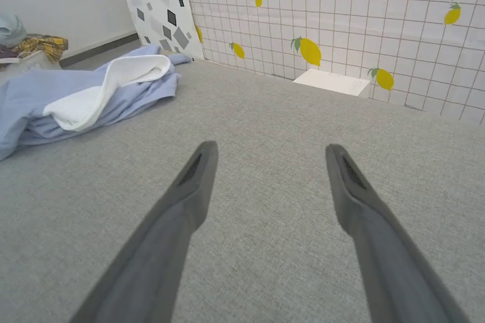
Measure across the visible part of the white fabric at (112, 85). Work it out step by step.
Actual size ~ 15.5 cm
Endpoints: (57, 123), (158, 55)
Size in pixels = sqrt((158 - 57)**2 + (123 - 55)**2) = 122 px
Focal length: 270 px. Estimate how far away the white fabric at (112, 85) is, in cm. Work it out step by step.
Depth = focal length * actual size / size in pixels = 270 * 15.5 / 122 = 34.3 cm
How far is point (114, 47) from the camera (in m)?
1.89
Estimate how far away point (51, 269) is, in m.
0.20
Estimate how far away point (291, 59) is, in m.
1.00
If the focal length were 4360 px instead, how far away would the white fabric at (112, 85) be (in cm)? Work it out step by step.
Depth = focal length * actual size / size in pixels = 4360 * 15.5 / 122 = 553.9 cm
